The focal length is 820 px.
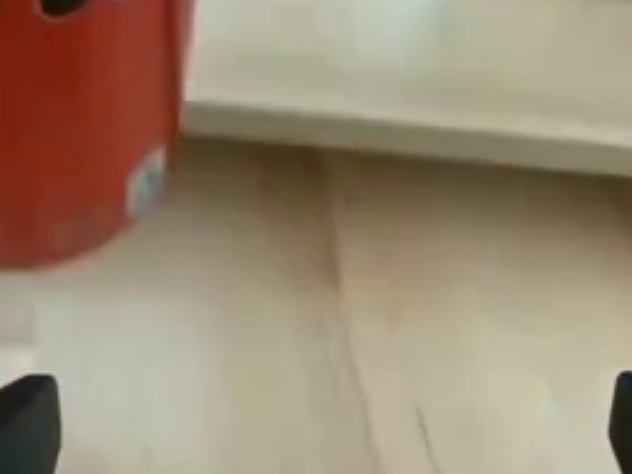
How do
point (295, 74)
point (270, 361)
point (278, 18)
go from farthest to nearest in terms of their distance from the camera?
1. point (278, 18)
2. point (295, 74)
3. point (270, 361)

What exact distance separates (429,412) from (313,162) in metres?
0.109

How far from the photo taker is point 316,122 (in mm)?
250

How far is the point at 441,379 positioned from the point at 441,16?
5.42 inches

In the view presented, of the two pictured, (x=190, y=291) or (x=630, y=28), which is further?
(x=630, y=28)

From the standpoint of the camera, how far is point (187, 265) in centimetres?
25.3

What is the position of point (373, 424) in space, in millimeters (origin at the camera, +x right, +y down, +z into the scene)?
(15, 51, 222)

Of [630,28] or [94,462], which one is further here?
[630,28]

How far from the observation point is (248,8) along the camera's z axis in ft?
0.936

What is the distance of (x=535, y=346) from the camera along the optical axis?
0.253 meters

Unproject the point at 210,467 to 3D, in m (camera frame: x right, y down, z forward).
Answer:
(-0.027, 0.058, 0.204)

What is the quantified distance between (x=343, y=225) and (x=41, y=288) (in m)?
0.101

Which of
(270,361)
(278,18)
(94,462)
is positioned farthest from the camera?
(278,18)

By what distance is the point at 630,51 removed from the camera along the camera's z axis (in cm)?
30.6

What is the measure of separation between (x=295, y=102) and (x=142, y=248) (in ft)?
0.216

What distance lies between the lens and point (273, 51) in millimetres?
269

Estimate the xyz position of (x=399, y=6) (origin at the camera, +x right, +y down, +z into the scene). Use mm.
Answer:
(30, -84, 302)

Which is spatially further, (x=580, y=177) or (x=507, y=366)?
(x=580, y=177)

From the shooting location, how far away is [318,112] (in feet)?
0.817

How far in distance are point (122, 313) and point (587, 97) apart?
0.168 m

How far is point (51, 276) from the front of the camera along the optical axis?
0.240 meters

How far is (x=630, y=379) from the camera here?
10.7 centimetres

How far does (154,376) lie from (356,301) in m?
0.068
